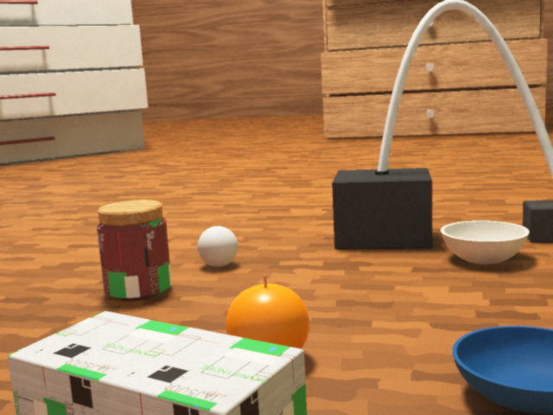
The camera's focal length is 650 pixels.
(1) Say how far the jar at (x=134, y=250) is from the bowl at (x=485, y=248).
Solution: 390 millimeters
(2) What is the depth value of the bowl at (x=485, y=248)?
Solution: 737 millimeters
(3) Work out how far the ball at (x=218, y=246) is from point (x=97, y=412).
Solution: 407 millimeters
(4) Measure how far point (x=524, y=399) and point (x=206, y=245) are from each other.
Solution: 456 millimeters
